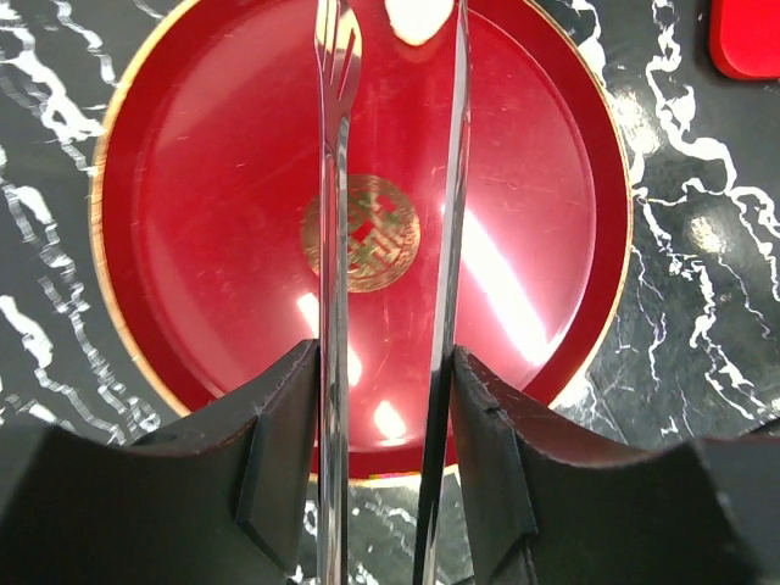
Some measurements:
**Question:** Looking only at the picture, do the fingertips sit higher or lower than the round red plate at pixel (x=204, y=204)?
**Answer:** Lower.

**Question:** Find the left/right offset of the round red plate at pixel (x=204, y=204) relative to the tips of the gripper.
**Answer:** Left: 4.4 inches.

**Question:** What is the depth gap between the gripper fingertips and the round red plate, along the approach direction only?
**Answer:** 5.7 inches.

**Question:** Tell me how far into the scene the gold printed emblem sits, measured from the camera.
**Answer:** 11.2 inches.

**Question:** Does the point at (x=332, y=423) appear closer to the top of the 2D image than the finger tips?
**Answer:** No.

